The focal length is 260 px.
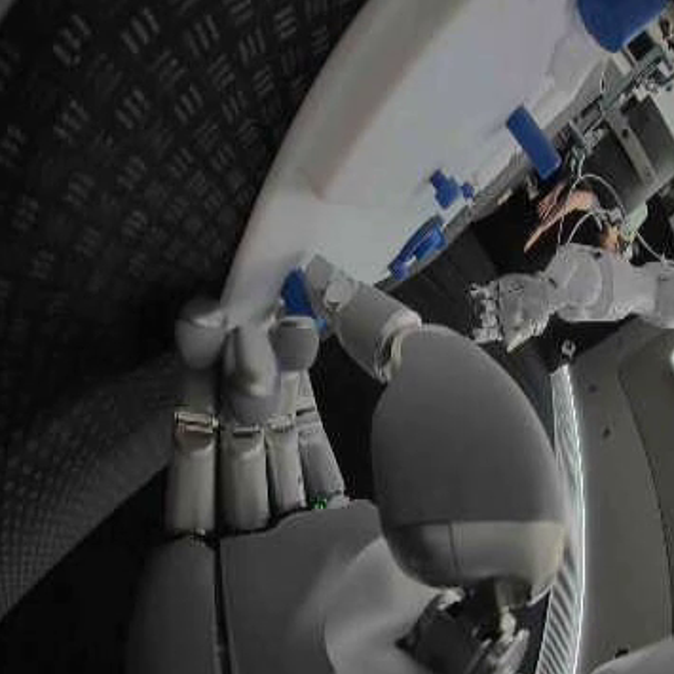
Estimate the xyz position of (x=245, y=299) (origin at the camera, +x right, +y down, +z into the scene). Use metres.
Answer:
(-0.040, -0.013, 0.108)

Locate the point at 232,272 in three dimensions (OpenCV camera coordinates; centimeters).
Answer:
(-3.8, -1.9, 8.9)

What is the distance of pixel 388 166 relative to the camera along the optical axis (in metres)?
0.077

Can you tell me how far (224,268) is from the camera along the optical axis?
0.306 ft

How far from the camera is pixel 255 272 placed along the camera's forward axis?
3.81 inches

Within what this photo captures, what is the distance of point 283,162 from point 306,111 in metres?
0.013

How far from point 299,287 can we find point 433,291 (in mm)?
1496

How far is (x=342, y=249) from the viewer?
0.149m

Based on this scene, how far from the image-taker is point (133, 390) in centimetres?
9.5

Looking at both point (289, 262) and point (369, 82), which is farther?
point (289, 262)

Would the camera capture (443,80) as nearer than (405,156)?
Yes

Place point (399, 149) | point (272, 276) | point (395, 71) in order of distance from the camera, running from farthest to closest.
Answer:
point (272, 276)
point (399, 149)
point (395, 71)

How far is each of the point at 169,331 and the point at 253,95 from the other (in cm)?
7.7

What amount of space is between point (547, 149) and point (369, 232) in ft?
0.383

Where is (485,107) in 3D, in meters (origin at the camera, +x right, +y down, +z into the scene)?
(0.061, -0.079, 0.081)

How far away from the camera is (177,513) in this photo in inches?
2.68

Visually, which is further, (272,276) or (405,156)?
(272,276)

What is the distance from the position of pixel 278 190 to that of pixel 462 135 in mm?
85

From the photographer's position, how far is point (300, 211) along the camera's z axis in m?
0.088

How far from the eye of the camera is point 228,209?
74 millimetres

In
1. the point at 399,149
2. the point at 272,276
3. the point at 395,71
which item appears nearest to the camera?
the point at 395,71

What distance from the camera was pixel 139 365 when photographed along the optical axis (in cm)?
8.8

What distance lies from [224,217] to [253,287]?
0.110 feet
